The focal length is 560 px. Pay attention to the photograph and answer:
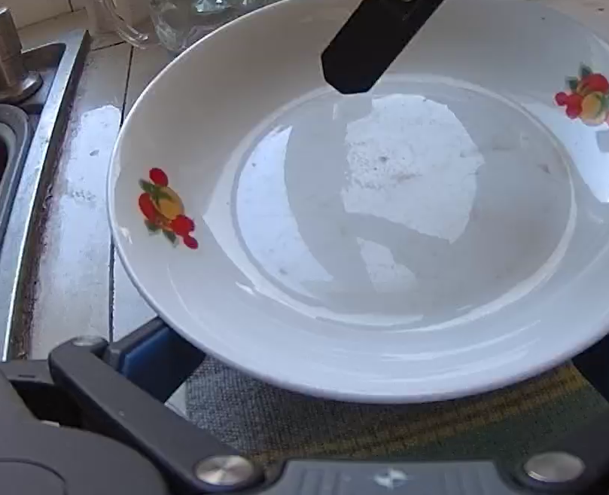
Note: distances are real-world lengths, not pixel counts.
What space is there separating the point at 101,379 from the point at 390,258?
0.094 meters

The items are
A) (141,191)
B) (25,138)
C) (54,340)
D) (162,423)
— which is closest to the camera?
(162,423)

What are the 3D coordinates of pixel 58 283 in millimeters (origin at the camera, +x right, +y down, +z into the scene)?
(-104, 17, 220)

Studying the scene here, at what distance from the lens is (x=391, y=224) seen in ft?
0.547

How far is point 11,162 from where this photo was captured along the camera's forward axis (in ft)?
0.961

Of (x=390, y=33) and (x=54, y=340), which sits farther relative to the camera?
(x=54, y=340)

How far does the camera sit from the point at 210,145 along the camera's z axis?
18.7cm

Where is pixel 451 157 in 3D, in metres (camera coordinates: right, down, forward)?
(0.049, -0.030, 0.183)

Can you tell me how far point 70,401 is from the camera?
3.61 inches

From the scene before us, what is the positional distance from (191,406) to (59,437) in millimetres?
104

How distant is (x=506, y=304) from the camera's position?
5.59 inches

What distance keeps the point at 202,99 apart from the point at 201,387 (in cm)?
9.8

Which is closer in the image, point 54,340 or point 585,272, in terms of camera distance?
point 585,272

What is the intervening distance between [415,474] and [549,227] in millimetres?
119

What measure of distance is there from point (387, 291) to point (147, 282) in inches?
2.48

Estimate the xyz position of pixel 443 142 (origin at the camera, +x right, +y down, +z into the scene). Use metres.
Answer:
(0.048, -0.036, 0.188)

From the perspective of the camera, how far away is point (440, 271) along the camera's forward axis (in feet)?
0.507

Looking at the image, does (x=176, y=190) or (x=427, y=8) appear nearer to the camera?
(x=427, y=8)

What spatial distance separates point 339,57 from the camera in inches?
5.95

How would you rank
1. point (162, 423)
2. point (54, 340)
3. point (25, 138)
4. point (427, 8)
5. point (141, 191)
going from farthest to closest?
point (25, 138) > point (54, 340) > point (141, 191) > point (427, 8) > point (162, 423)

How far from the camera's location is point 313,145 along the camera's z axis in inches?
7.54

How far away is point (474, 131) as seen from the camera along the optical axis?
191mm

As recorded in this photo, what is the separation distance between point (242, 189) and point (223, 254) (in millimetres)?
28
